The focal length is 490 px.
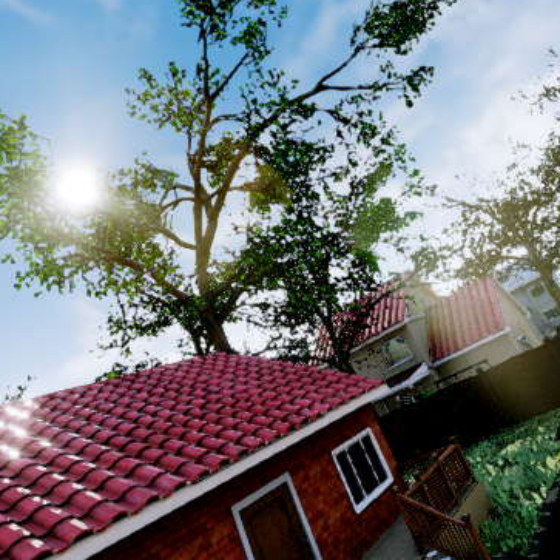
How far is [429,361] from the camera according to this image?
104ft

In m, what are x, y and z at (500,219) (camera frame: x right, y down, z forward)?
(15.60, -4.41, 33.65)

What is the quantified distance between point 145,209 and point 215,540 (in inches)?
762

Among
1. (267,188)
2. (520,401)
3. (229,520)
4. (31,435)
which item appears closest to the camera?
(229,520)

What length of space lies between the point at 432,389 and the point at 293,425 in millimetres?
22325

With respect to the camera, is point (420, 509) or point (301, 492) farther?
point (301, 492)

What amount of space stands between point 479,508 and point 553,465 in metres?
3.11

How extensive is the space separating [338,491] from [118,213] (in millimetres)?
17264

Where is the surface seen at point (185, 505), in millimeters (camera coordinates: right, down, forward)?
(-1570, 3744, 9341)

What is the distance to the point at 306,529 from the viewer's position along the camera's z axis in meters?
10.9

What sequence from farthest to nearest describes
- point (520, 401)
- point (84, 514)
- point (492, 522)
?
point (520, 401) → point (492, 522) → point (84, 514)

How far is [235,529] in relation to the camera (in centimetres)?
982

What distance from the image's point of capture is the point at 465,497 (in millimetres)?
12063

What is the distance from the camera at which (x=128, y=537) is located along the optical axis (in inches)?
332

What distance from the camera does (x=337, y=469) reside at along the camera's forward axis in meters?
12.5

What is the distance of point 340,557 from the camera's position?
11303 mm

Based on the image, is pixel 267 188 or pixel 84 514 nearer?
pixel 84 514

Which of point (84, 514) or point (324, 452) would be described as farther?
point (324, 452)

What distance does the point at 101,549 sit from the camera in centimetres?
747

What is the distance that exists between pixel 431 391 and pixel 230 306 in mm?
14048

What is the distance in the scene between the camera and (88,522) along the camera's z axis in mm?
7741

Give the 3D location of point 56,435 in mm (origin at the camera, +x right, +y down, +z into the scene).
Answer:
(-4380, 2942, 10671)

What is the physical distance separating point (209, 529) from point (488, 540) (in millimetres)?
6116
